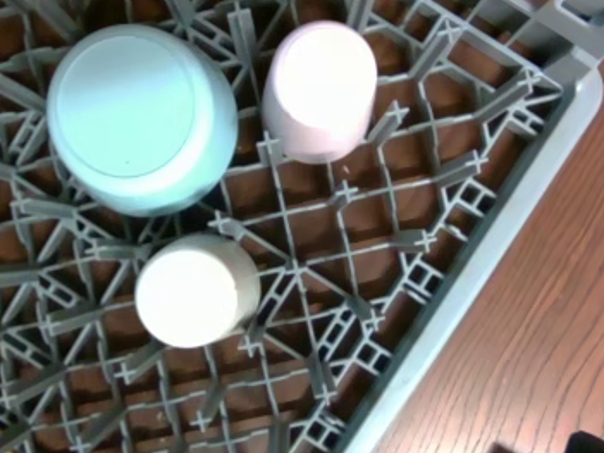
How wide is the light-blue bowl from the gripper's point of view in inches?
4.5
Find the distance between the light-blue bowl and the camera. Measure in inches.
12.6
